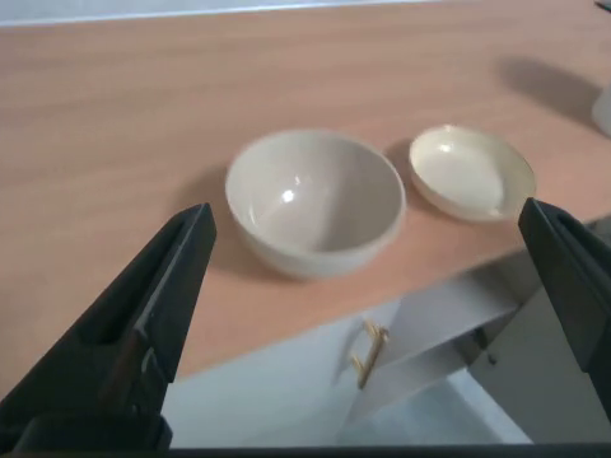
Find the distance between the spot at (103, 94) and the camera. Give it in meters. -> Estimated at 0.469 m.
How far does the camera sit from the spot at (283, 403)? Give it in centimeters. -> About 50.0 cm from the camera.
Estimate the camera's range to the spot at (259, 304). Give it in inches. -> The spot at (259, 304) sits about 12.5 in away.
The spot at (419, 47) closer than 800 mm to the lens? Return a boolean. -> true
